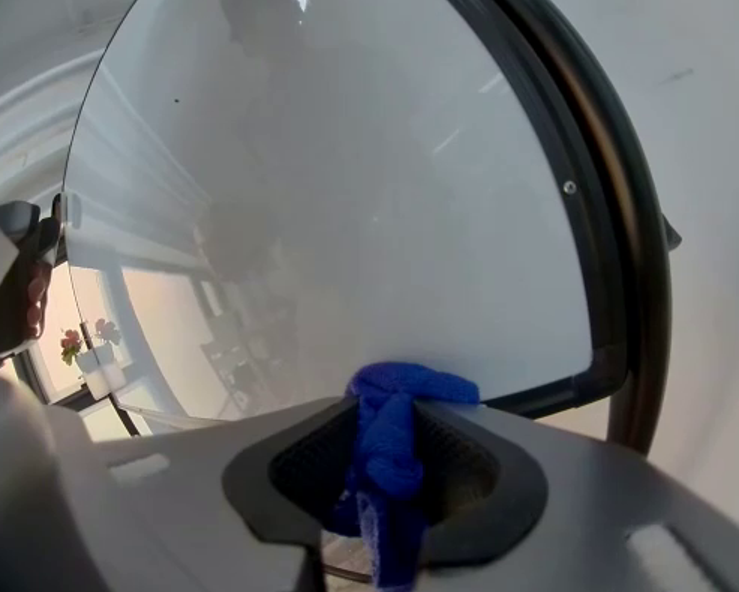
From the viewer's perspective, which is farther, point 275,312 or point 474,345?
point 275,312

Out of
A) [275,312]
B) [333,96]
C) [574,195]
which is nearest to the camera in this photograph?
[574,195]

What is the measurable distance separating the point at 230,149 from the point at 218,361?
16.2 cm

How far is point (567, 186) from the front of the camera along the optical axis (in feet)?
0.222

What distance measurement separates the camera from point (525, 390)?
0.326 feet

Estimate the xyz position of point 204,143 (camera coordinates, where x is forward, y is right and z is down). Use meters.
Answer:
(0.123, -0.120, -0.106)

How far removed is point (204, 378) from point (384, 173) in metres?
0.232

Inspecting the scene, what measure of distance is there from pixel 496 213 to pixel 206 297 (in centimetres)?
19.8

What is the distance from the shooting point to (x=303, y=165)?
0.107m

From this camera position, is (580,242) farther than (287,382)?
No

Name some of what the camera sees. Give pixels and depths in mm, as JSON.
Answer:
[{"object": "cloth", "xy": [394, 442], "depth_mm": 94}]

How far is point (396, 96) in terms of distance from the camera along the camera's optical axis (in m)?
0.083

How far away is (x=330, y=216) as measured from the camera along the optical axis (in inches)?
4.33

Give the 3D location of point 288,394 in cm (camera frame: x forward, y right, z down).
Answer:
(15.3, -5.8, 7.1)

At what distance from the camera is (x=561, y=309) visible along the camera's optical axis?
8.6 centimetres

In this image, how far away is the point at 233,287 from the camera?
0.469 feet

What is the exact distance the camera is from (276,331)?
14.0 centimetres

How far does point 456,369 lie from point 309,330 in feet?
0.278
